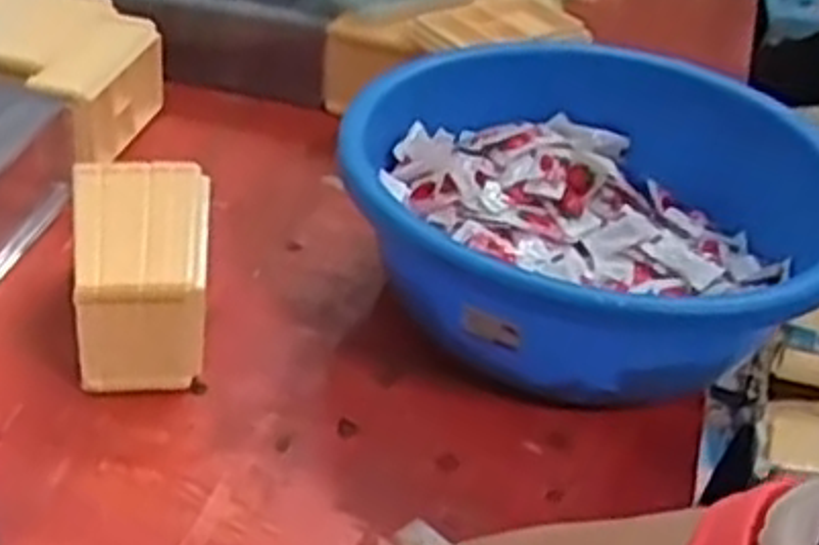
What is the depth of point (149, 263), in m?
0.693
